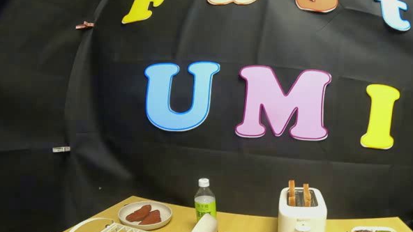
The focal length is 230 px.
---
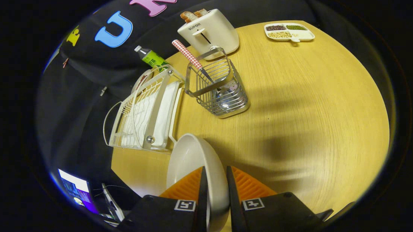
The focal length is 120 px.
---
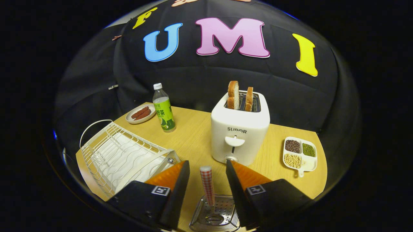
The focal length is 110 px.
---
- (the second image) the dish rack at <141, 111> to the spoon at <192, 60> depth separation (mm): 275
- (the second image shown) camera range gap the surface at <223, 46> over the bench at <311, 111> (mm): 145
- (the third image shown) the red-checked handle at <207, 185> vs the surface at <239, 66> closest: red-checked handle at <207, 185>
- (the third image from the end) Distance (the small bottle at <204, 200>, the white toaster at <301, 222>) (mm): 277
